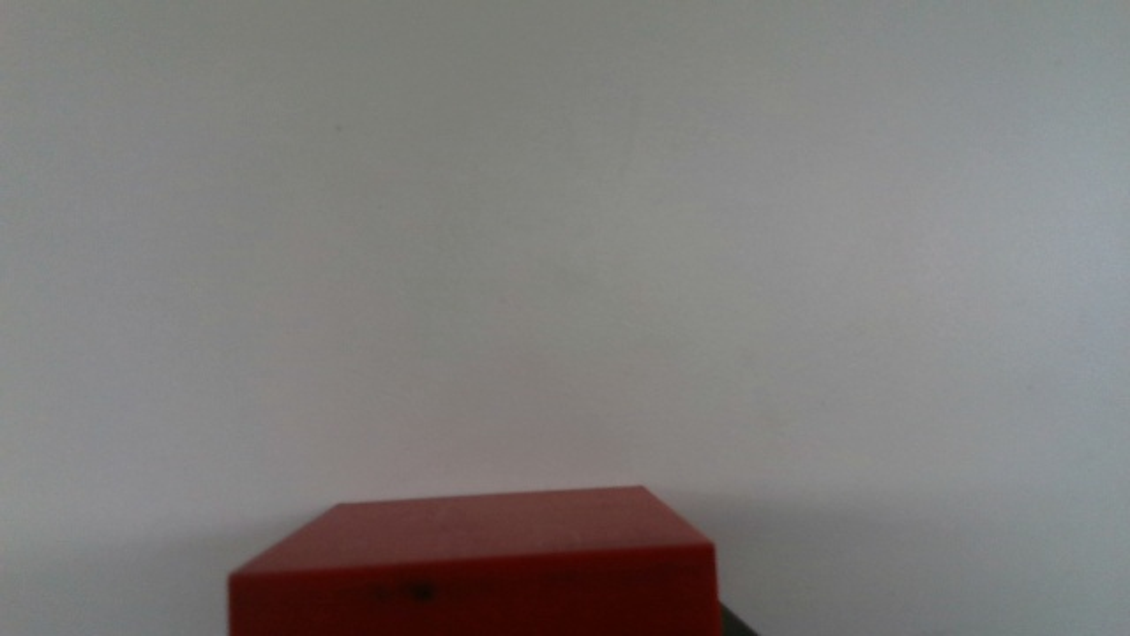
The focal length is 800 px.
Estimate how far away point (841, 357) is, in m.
0.112
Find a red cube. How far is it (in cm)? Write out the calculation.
Position in the image: (472, 566)
Opposite edges: (249, 560), (715, 560)
Size in pixels = 715 - 249 = 466 px
Physical size ~ 4.9 cm
Depth = focal length * physical size / size in pixels = 800 * 4.9 / 466 = 8.4 cm
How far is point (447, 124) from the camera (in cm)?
11.7
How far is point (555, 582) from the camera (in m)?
0.081
